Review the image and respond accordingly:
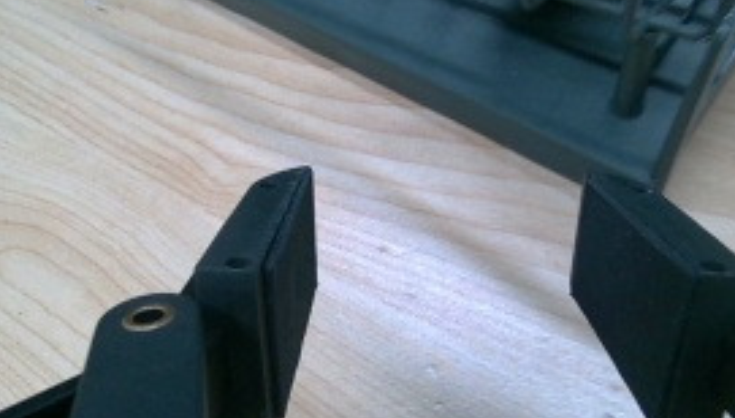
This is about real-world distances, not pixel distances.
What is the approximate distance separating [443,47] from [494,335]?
95 millimetres

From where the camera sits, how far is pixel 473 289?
0.15 m

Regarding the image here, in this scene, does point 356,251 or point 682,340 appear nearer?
point 682,340

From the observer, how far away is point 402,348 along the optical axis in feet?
0.48

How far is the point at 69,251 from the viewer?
0.608 feet

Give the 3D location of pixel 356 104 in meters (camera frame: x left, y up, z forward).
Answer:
(0.003, 0.036, 0.204)

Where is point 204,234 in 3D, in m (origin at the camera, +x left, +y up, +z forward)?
(0.049, -0.008, 0.180)

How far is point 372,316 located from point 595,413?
5.8 centimetres

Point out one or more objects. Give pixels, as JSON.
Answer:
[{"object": "wire basket", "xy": [462, 20]}]

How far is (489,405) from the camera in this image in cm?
13.6

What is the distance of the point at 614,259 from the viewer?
89mm

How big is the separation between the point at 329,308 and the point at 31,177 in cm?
12.3

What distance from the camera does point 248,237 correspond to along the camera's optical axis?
0.08 meters

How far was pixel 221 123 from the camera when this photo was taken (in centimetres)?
21.0

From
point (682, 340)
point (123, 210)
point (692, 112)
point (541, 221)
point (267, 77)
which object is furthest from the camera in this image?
point (267, 77)

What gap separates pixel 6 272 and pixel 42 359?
37 mm

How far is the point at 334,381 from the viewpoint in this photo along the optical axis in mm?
146

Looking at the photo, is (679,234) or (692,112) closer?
(679,234)
